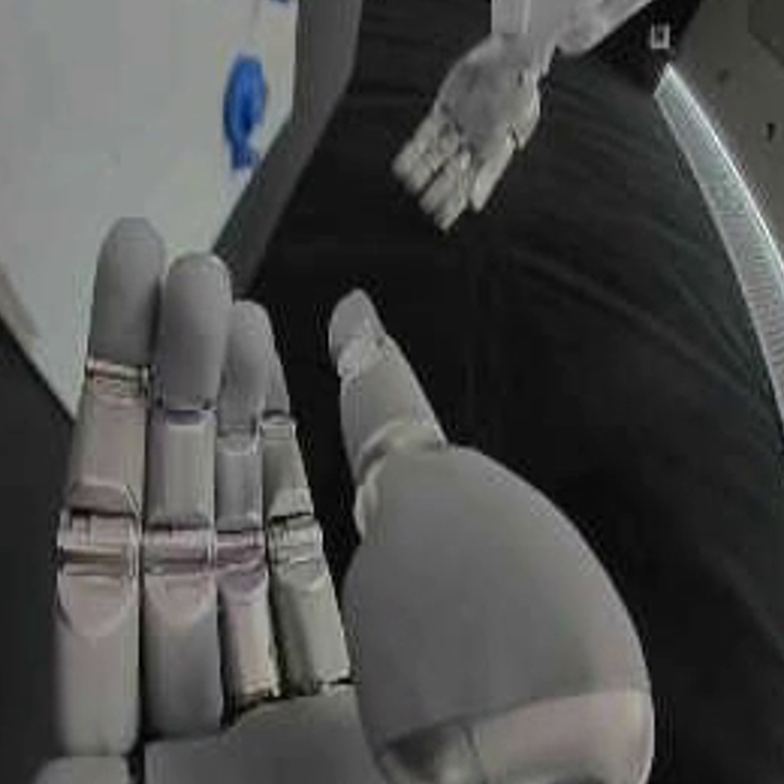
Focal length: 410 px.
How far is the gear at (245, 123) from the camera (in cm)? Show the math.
Physical span ~ 7.5 cm
Endpoints: (245, 55), (245, 170)
Apparent span = 170 - 55 = 115 px
Distance = focal length * physical span / apparent span = 410 * 7.5 / 115 = 26.7 cm
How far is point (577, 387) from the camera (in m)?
0.863
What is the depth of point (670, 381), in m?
0.919
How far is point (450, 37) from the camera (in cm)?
156.3
